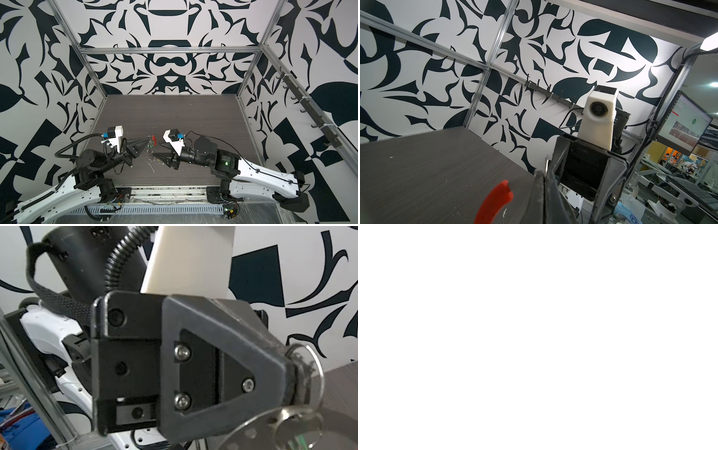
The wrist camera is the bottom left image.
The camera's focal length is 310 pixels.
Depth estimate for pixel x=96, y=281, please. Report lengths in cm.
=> Depth: 23 cm.
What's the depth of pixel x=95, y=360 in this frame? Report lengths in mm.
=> Close to 156 mm.
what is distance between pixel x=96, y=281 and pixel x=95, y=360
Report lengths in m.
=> It comes to 0.09 m.
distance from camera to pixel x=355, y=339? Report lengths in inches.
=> Close to 29 in.
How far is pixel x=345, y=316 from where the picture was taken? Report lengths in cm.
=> I'd estimate 71 cm.
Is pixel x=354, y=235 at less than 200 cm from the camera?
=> yep
